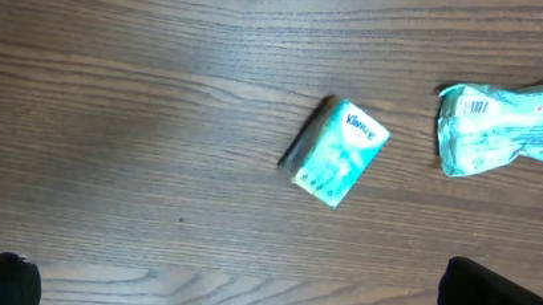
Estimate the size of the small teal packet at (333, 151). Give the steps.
Actual span ≈ 7.4 cm
Edges: (304, 189), (364, 111)
Apparent span = √((364 − 304)² + (189 − 111)²) = 98 px
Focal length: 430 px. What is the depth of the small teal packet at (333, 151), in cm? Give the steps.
Depth = focal length × actual span ÷ apparent span = 430 × 7.4 ÷ 98 = 32.5 cm
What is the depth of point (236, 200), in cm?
35.1
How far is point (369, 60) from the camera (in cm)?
34.6
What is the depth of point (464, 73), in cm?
36.1
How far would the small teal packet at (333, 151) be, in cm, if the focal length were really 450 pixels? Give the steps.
Depth = focal length × actual span ÷ apparent span = 450 × 7.4 ÷ 98 = 34.0 cm
